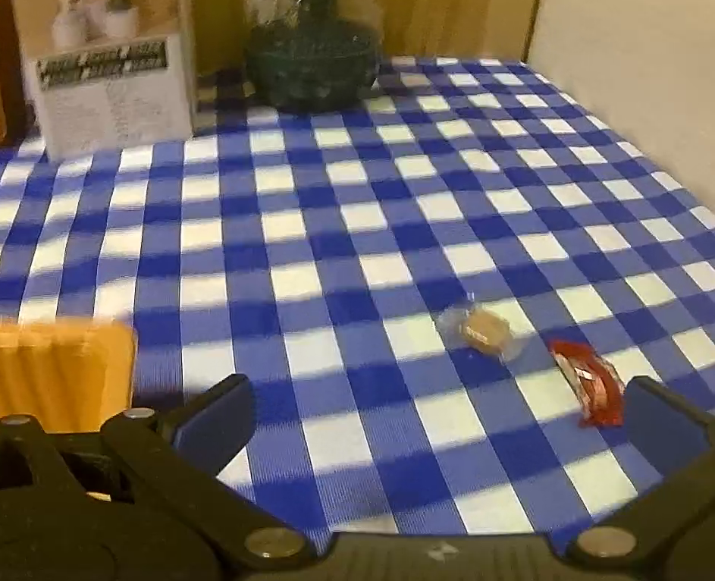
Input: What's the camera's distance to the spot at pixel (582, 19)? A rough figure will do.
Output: 52 centimetres
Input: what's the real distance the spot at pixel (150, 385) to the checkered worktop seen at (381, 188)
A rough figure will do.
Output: 22 centimetres
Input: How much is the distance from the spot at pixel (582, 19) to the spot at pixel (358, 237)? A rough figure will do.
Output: 38 centimetres
